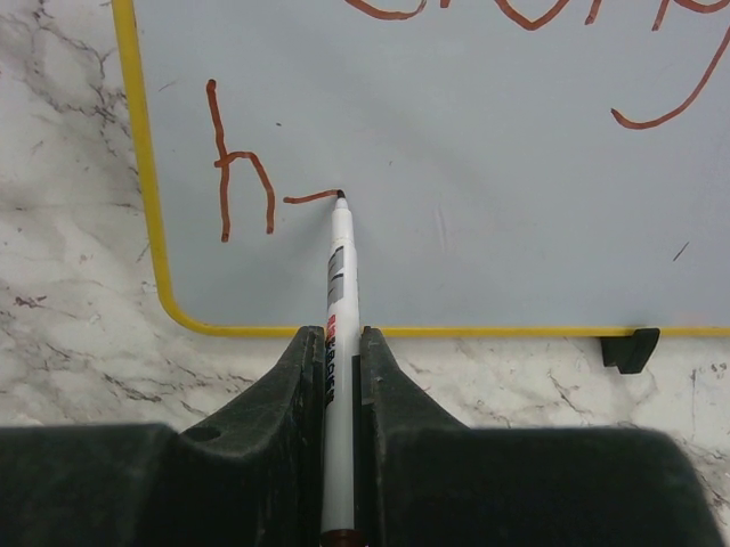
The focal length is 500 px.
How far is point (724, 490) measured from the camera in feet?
0.93

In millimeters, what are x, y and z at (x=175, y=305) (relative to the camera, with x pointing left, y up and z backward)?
(86, -15, -222)

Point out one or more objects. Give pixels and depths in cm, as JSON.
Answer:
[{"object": "white-barrelled marker", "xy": [339, 296], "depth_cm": 15.0}]

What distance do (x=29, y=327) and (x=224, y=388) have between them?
0.10 metres

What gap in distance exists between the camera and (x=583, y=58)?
0.18 m

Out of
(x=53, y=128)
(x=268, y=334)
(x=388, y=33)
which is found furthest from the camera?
(x=53, y=128)

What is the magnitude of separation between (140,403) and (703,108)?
28.3 centimetres

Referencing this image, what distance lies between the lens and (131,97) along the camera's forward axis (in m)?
0.17

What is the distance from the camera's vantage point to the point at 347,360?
0.13m

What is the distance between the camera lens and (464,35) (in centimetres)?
16.9

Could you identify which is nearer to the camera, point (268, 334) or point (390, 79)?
point (390, 79)

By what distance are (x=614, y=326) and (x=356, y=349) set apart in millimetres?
193

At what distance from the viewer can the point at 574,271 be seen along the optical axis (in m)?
0.24

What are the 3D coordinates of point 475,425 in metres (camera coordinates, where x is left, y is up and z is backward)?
(-0.060, -0.083, -0.270)

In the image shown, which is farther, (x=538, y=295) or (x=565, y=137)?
(x=538, y=295)

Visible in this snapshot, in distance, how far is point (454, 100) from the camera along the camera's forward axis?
182 mm

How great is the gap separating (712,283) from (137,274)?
11.92 inches

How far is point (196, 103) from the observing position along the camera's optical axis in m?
0.17
